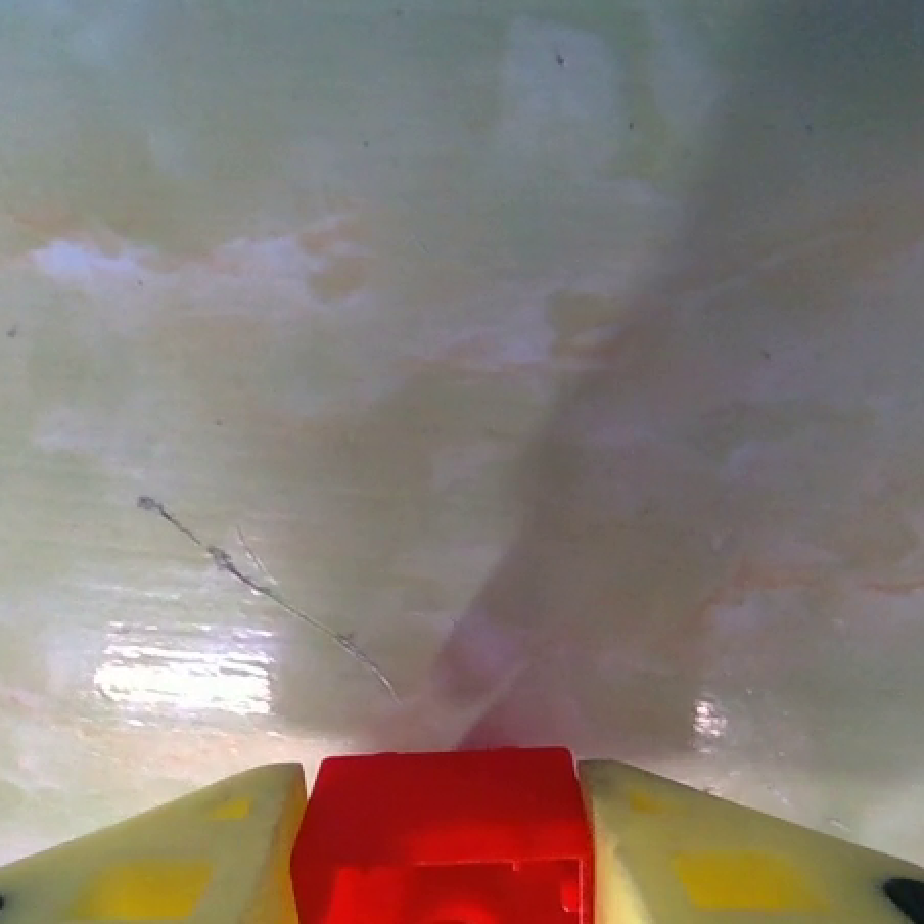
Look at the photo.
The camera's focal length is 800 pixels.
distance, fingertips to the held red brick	8 millimetres
